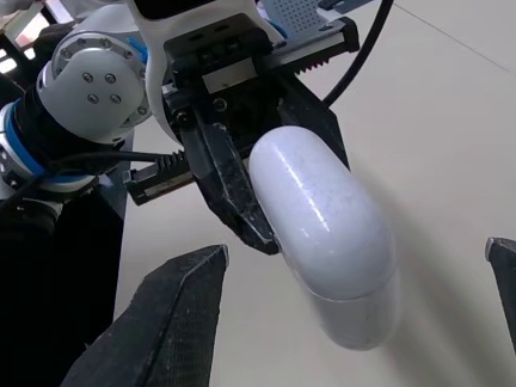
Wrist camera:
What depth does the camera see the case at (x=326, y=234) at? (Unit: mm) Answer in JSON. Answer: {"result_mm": 88}
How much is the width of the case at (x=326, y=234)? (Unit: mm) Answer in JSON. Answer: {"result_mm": 22}
